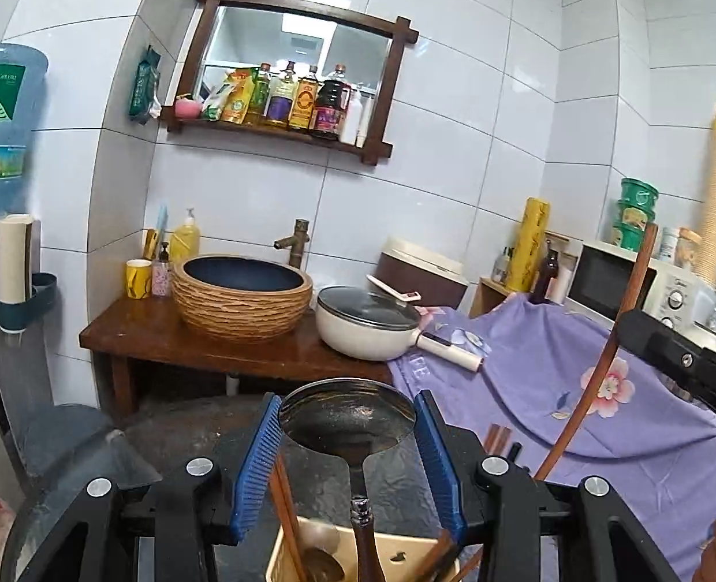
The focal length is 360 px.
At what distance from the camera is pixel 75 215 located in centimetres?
63.5

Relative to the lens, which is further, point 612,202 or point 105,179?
point 612,202

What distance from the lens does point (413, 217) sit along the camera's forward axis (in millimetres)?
1263

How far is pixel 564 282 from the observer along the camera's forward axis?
3.480 feet

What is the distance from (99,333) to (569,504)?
36.31 inches

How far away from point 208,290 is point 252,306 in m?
0.108

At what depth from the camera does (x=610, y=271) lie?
0.878m

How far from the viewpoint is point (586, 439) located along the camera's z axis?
665 millimetres

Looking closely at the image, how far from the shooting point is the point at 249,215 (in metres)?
1.129

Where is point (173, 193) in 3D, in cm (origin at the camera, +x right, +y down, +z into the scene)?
(-61.5, -33.5, 104.3)

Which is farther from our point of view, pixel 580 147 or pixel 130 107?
pixel 580 147

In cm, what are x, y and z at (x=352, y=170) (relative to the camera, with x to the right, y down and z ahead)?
(-1.7, -41.5, 116.7)

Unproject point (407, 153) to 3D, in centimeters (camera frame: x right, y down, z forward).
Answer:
(17.9, -48.9, 119.0)

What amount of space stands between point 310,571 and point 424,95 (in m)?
1.342

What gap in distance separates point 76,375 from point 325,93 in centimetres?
111.0

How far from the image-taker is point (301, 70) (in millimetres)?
973

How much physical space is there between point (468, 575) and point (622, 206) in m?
1.118

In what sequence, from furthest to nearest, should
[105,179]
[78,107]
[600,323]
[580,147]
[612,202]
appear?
[580,147]
[612,202]
[600,323]
[105,179]
[78,107]

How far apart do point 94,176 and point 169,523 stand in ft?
2.897

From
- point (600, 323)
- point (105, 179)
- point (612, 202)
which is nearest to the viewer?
point (105, 179)

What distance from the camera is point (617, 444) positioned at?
0.596 m

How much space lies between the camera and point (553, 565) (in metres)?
0.342

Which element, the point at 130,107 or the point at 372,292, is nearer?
the point at 130,107
